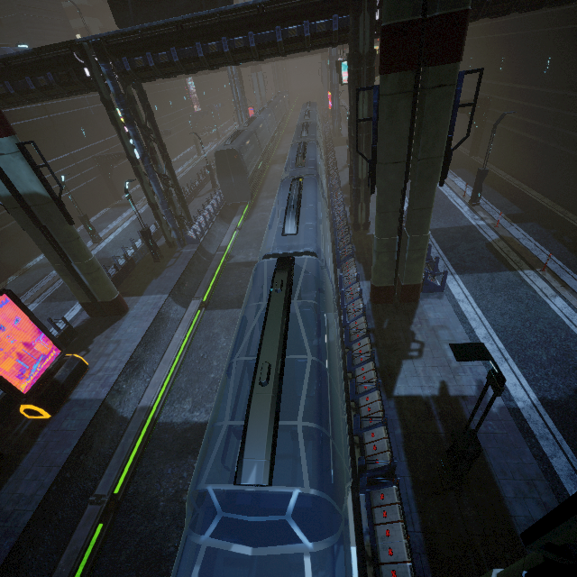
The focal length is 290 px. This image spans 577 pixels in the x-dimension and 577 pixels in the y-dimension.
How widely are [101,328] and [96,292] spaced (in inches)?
79.2

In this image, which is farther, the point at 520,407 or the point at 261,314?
the point at 520,407

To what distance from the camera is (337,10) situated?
520 inches

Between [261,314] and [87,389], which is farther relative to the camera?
[87,389]

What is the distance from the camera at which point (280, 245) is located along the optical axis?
41.3ft

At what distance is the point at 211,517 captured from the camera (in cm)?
546

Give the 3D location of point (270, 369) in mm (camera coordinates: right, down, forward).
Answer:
(-363, 1583, 5660)

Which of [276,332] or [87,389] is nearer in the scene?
[276,332]

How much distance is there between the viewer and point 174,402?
1263 centimetres

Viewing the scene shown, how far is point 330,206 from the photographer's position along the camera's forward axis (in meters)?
24.1

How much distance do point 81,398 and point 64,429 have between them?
1.34 metres

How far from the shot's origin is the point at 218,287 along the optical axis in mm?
19016

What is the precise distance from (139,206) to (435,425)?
108 ft

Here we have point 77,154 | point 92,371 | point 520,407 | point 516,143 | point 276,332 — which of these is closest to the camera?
point 276,332

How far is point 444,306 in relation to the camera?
43.6 ft

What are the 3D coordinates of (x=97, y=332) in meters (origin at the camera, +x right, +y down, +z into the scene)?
(-10.20, 2.34, 15.43)

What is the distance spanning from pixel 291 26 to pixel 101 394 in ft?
61.5

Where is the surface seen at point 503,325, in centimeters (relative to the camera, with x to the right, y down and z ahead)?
(894, 156, 1199)

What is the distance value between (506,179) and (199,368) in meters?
26.7

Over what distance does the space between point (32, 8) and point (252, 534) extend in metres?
60.3

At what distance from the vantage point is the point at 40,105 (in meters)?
25.4

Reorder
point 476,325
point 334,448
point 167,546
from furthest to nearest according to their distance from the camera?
point 476,325 → point 167,546 → point 334,448

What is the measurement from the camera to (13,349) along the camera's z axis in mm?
15312
